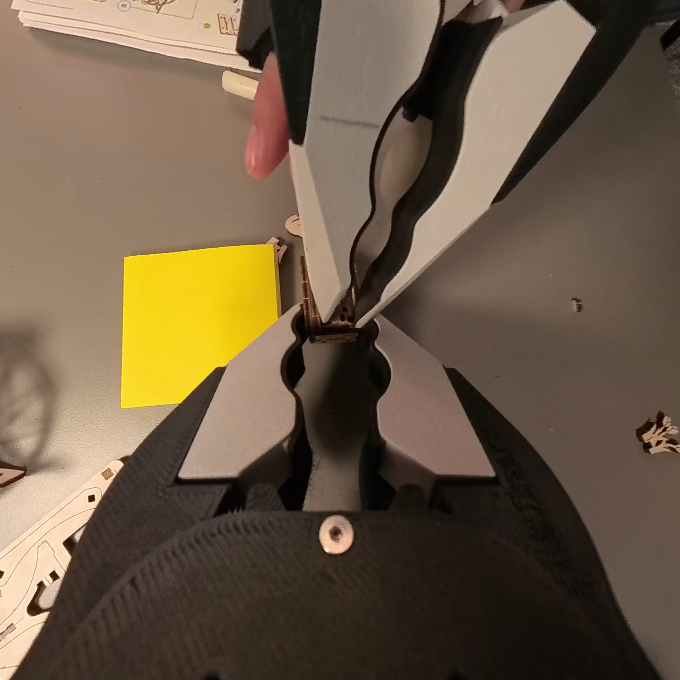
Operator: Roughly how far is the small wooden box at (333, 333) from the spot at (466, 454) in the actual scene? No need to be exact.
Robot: 8 cm
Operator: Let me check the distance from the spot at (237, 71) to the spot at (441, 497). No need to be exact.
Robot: 24 cm
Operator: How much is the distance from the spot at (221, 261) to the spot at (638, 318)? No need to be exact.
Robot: 23 cm
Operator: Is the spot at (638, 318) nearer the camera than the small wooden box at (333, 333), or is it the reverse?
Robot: the small wooden box at (333, 333)
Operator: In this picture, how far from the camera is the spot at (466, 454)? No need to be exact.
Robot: 7 cm
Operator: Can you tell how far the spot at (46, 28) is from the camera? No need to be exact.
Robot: 17 cm
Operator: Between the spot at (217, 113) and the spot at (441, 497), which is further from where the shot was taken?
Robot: the spot at (217, 113)
